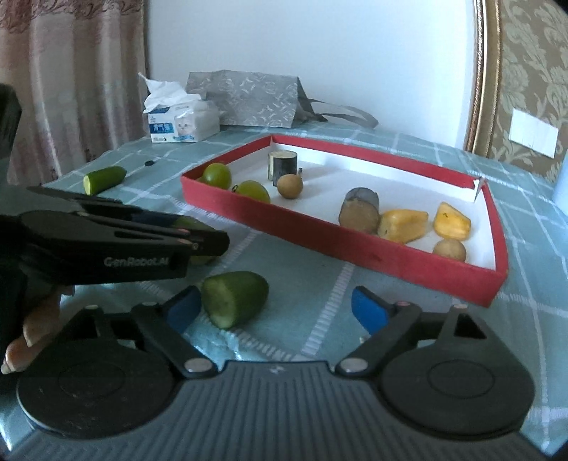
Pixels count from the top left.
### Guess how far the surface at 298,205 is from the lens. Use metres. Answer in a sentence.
The surface at 298,205 appears at a camera distance of 0.277 m.

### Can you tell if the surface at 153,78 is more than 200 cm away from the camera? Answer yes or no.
No

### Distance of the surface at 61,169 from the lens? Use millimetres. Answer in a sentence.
In this image, the depth of the surface at 61,169 is roughly 749 mm.

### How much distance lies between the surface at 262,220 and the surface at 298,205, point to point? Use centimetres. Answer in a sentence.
A straight line from the surface at 262,220 to the surface at 298,205 would be 5.8 cm long.

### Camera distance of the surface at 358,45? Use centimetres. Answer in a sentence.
The estimated depth of the surface at 358,45 from the camera is 62.7 cm.

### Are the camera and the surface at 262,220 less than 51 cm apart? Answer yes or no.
Yes

